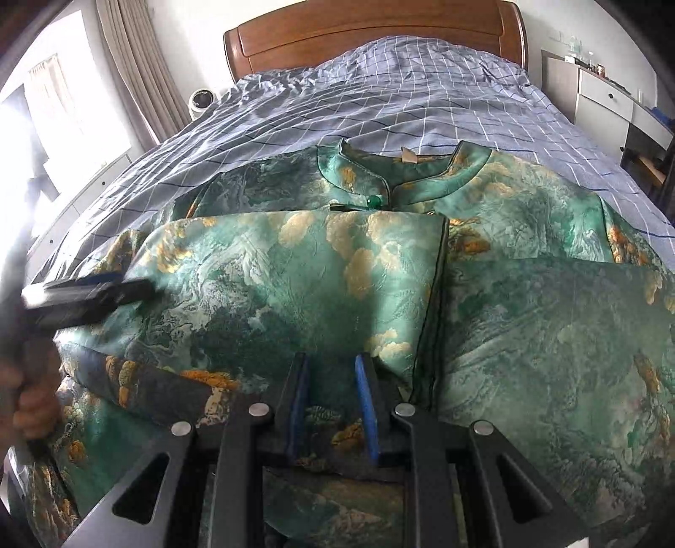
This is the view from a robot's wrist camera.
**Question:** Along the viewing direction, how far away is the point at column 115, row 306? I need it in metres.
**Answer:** 0.148m

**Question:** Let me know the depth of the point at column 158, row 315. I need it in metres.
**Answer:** 0.149m

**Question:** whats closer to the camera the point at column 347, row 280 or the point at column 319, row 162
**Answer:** the point at column 347, row 280

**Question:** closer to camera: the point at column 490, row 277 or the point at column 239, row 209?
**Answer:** the point at column 490, row 277

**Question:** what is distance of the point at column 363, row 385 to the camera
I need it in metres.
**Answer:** 0.090m

